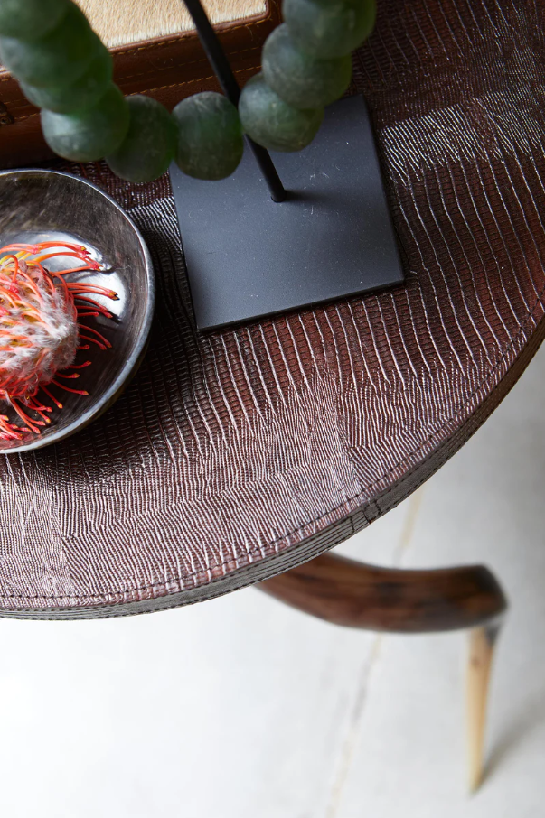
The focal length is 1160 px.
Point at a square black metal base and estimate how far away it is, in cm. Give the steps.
Pixel: (293, 230)
Endpoints: (190, 286), (380, 174)
Size in the image = √((380 - 190)² + (286 - 174)²) = 221 px
Physical size ≈ 15.4 cm
Distance = focal length · physical size / size in the image = 1160 · 15.4 / 221 = 80.8 cm
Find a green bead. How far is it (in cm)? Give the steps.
Pixel: (77, 88)
Endpoints: (37, 106), (112, 70)
Size in the image = √((112 - 37)² + (106 - 70)²) = 83 px
Physical size ≈ 4.6 cm
Distance = focal length · physical size / size in the image = 1160 · 4.6 / 83 = 64.3 cm
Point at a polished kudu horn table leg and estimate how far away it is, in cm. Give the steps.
Pixel: (408, 614)
Endpoints: (306, 563), (491, 657)
Size in the image = √((491 - 306)² + (657 - 563)²) = 208 px
Physical size ≈ 17.3 cm
Distance = focal length · physical size / size in the image = 1160 · 17.3 / 208 = 96.5 cm
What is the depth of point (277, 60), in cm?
64.3
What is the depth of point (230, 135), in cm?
68.6
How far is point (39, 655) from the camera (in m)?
1.31
